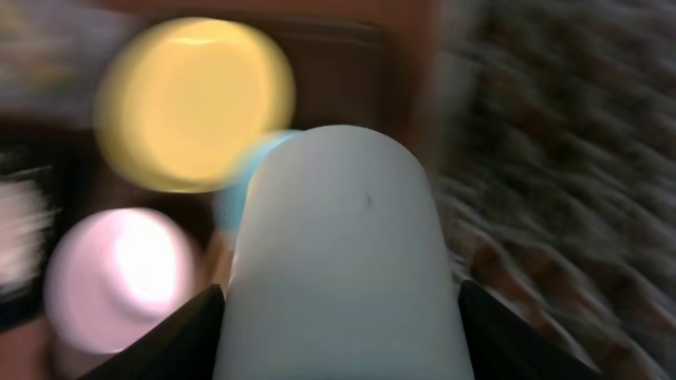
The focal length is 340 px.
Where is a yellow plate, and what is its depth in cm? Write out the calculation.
Location: (195, 94)
Edges: (116, 169), (263, 34)
Size in the image = √((263 - 116)² + (169 - 34)²) = 200 px
Real size ≈ 21.0 cm
Distance = focal length · real size / size in the image = 340 · 21.0 / 200 = 35.7 cm
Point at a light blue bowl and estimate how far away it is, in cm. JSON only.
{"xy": [230, 196], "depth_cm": 29.0}
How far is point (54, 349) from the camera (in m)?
0.34
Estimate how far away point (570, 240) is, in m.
0.28
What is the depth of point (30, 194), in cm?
36.7
